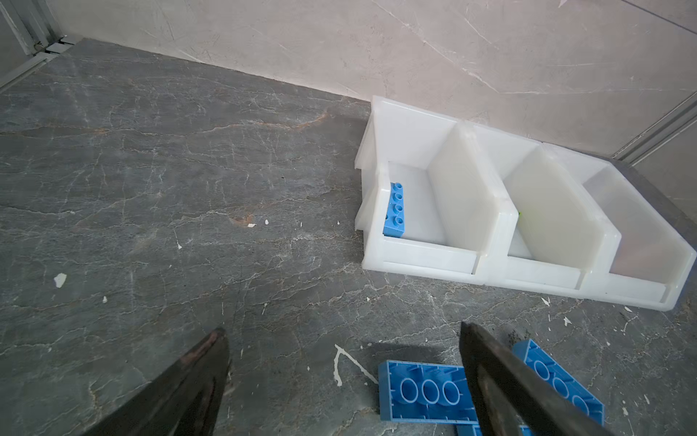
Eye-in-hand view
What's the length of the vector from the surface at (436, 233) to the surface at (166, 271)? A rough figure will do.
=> I'd say 26 centimetres.
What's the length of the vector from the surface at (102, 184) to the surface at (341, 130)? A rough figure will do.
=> I'd say 27 centimetres.
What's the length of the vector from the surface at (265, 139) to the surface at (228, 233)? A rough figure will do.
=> I'd say 13 centimetres.
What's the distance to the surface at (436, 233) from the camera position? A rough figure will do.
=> Approximately 28 centimetres.
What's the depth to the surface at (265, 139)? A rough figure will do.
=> Approximately 31 centimetres.
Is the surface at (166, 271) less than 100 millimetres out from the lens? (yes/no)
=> no
